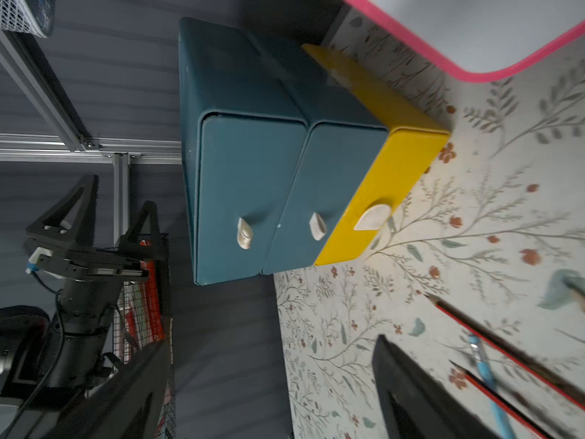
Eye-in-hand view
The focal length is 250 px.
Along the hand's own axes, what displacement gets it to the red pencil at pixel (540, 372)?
Right: 193 mm; down: 87 mm; forward: 51 mm
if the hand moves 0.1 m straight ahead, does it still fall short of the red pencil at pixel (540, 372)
Nope
